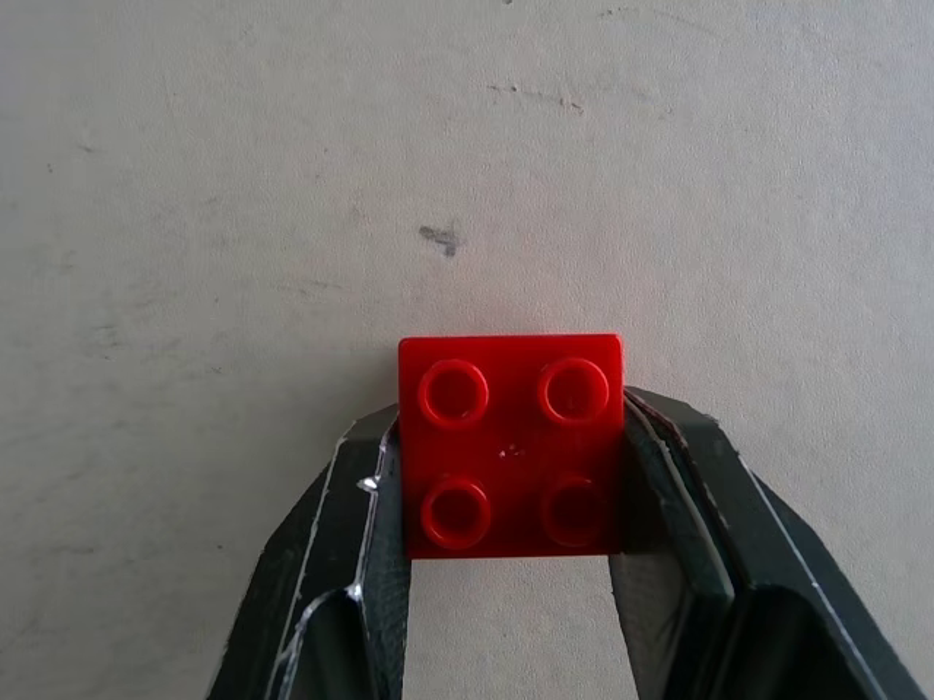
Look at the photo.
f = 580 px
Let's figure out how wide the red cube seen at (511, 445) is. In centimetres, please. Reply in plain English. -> The red cube seen at (511, 445) has a width of 3.1cm.
